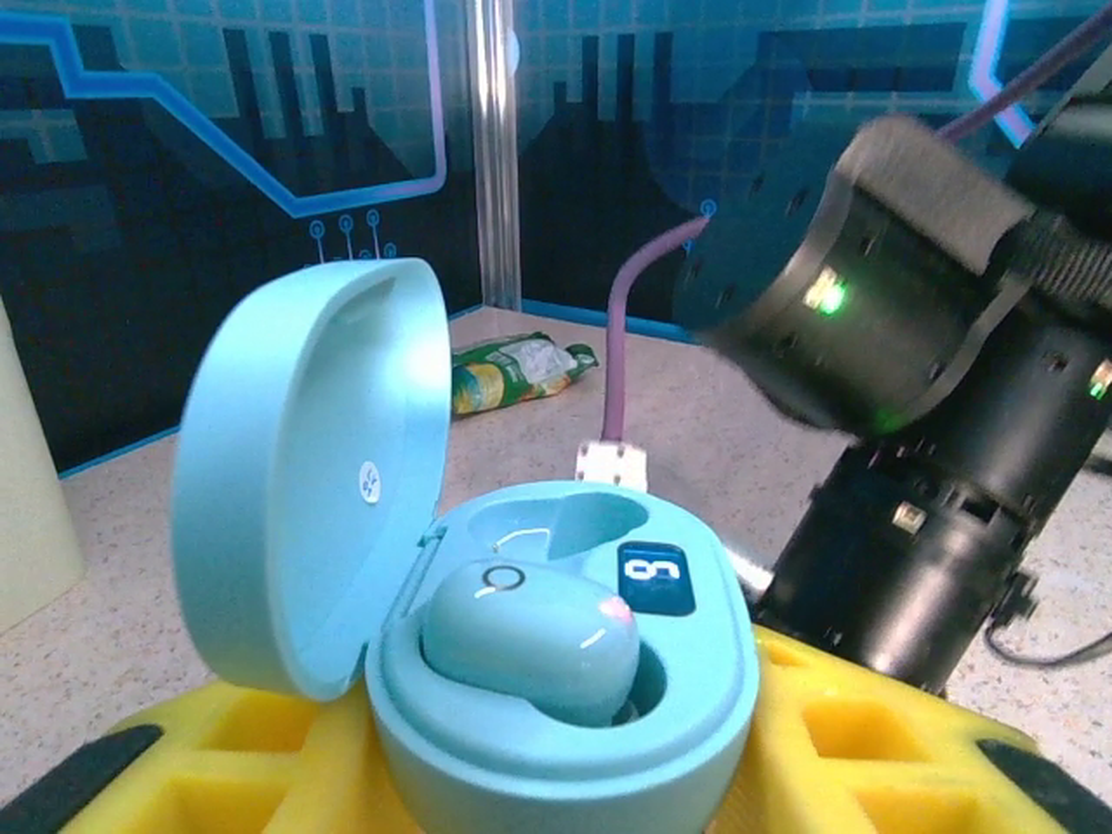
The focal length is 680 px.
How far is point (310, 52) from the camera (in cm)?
61.2
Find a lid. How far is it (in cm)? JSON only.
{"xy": [315, 435], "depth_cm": 7.2}
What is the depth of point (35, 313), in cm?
47.6
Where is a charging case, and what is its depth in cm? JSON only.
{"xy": [315, 551], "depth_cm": 7.1}
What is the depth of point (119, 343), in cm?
52.8
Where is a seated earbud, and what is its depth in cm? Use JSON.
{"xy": [542, 635], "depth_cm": 6.0}
